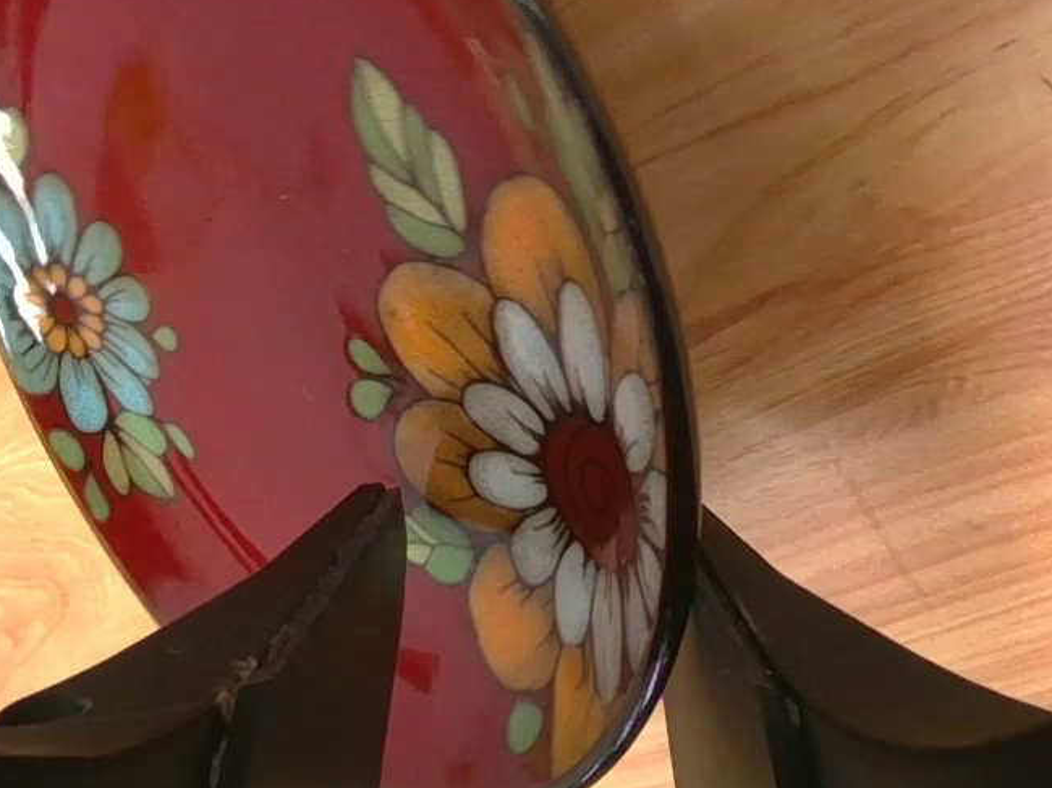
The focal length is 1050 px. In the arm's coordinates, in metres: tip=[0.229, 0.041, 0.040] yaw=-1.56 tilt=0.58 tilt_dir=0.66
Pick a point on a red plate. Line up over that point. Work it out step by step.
Red plate: at (309, 243)
Where the gripper would land: (517, 507)
Error right in the picture ≈ -0.038 m
Error up in the picture ≈ 0.031 m
Picture right, in the arm's axes = (cos(yaw), sin(yaw)) = (cos(-1.56), sin(-1.56)) = (0.011, -1.000)
Picture up, in the arm's axes = (-sin(yaw), cos(yaw)) = (1.000, 0.011)
Move = error right × picture right + error up × picture up = -0.038 × (0.011, -1.000) + 0.031 × (1.000, 0.011) = (0.031, 0.038) m
New position = tip + move = (0.229, 0.041) + (0.031, 0.038) = (0.260, 0.079) m
Length of the move = √(0.031² + 0.038²) = 0.049 m
Already lined up (within 0.02 m)? 0.049 ≥ 0.02, so no
